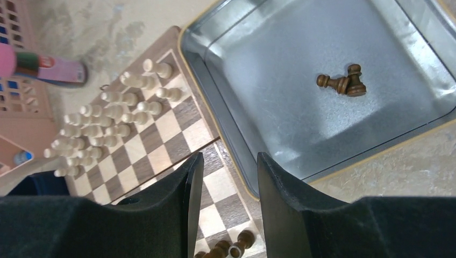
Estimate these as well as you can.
What's the horizontal offset of the shiny scratched metal tin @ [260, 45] from the tool tip in this view? Right by 3.2 centimetres.
What is the projected distance from the fingertips to the shiny scratched metal tin along the approach direction? ~14.6 centimetres.
